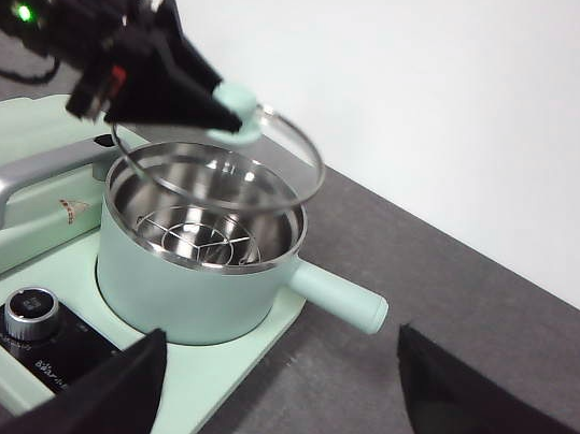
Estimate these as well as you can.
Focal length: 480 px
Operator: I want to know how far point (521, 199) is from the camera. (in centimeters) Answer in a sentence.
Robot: Point (521, 199) lies at roughly 68.5 centimeters from the camera.
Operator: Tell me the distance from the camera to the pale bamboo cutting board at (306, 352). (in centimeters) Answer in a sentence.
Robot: There isn't a pale bamboo cutting board in this view.
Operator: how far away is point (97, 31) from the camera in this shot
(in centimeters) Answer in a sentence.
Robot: Relative to the camera, point (97, 31) sits at a depth of 29.0 centimeters.
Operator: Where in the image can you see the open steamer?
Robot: (199, 266)
